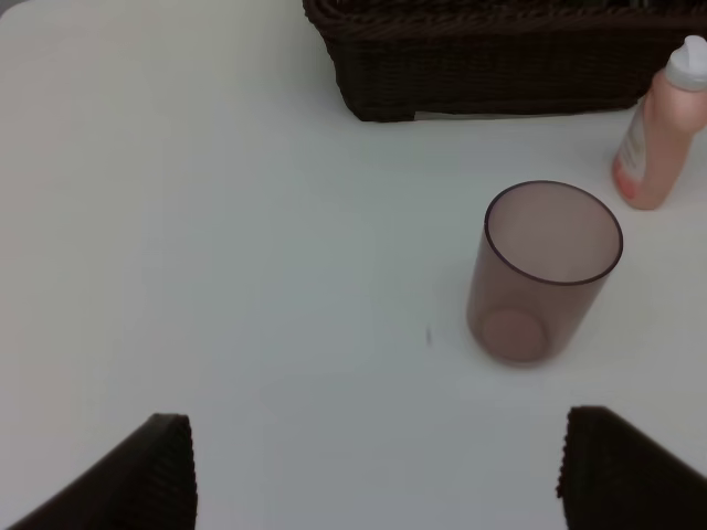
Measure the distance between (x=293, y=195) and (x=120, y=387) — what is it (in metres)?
0.177

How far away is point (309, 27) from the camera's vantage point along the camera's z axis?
1.969ft

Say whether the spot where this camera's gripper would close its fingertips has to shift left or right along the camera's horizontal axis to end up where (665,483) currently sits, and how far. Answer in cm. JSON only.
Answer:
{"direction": "right", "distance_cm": 3.8}

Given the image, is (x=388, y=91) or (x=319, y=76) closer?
(x=388, y=91)

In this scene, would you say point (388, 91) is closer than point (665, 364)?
No

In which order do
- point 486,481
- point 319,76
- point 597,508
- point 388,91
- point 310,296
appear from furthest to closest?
point 319,76 > point 388,91 > point 310,296 > point 486,481 > point 597,508

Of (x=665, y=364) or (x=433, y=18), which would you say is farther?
(x=433, y=18)

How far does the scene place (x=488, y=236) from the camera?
338 millimetres

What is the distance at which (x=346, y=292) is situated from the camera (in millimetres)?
435

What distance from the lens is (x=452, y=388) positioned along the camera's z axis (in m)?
0.396

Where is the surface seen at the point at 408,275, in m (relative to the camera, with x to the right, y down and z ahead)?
(0.032, 0.004, 0.443)

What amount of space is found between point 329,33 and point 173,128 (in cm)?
15.1

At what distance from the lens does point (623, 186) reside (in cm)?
47.5

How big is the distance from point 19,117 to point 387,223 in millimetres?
302

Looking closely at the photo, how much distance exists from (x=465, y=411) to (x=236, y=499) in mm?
136

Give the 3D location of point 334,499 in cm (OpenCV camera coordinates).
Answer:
(-1.3, 12.2, 35.7)

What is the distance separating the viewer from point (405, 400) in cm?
39.1

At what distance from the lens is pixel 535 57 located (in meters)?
0.479

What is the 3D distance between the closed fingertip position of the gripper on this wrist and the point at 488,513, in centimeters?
25.7

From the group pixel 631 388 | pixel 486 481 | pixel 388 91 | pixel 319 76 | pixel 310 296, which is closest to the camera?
pixel 486 481

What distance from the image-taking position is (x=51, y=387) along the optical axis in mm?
393

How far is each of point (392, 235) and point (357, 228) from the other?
0.083 feet

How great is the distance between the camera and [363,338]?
0.415 metres

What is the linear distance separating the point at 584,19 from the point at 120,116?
34.8 cm

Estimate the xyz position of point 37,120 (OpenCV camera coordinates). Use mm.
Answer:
(-250, -116, 524)

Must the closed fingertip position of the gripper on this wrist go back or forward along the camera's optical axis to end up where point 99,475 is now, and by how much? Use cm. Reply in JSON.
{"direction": "back", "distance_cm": 2.8}

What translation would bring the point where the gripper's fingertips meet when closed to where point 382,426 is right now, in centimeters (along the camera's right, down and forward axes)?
(1.0, 5.9, 25.7)
